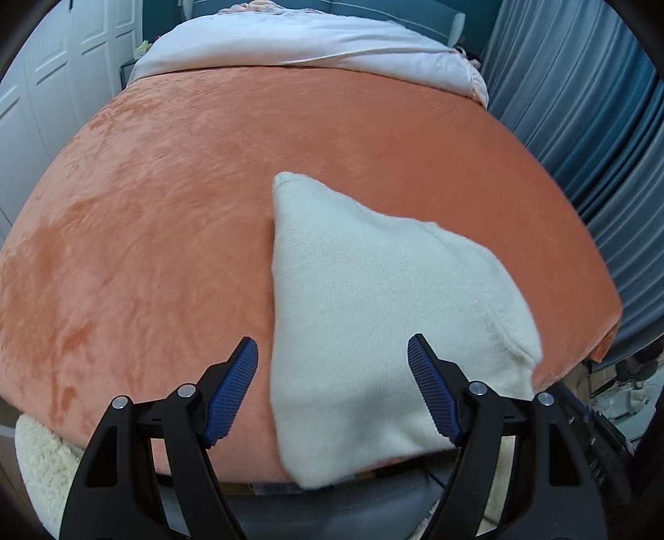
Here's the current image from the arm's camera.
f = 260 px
<question>Of the point at (451, 139) and the point at (189, 247), which lies nearer to the camera? Reply in plain English.</question>
<answer>Between the point at (451, 139) and the point at (189, 247), the one that comes first in depth is the point at (189, 247).</answer>
<question>Of the point at (150, 266) and the point at (316, 71), which lies nearer to the camera? Reply in plain English.</question>
<answer>Between the point at (150, 266) and the point at (316, 71), the one that comes first in depth is the point at (150, 266).</answer>
<question>Of the point at (165, 321) and the point at (178, 153), which lies nearer to the camera? Reply in plain English.</question>
<answer>Between the point at (165, 321) and the point at (178, 153), the one that comes first in depth is the point at (165, 321).</answer>
<question>Is the point at (175, 77) more distant from the camera than 250 mm?</question>
<answer>yes</answer>
<question>Compute the norm of the vector from the point at (316, 71) to the point at (165, 321). Reply in plain English.</question>
<answer>Measured point to point, the point at (316, 71) and the point at (165, 321) are 913 mm apart.</answer>
